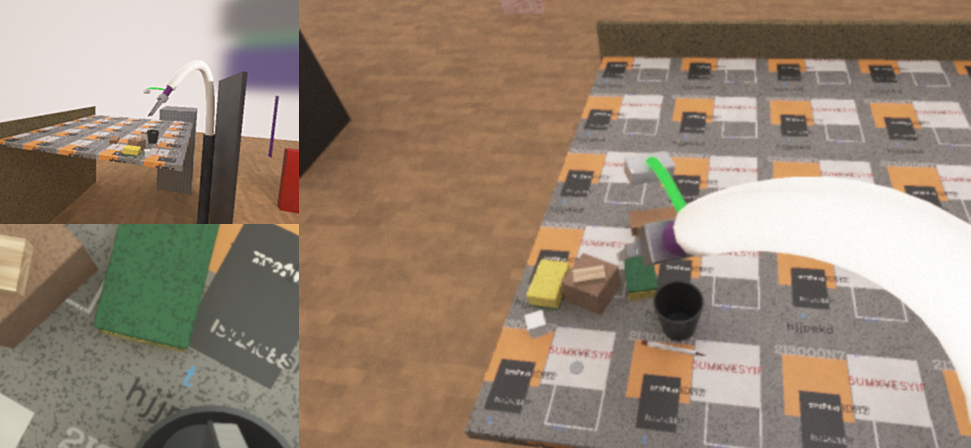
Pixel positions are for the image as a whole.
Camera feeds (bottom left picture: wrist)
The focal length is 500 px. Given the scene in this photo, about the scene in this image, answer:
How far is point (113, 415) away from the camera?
32.2 centimetres

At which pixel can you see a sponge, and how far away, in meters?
[159, 267], 0.298 meters

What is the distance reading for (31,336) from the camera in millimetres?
328

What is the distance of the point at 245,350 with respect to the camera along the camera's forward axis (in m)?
0.322

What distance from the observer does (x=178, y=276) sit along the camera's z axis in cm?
29.7

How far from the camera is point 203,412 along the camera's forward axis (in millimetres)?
244
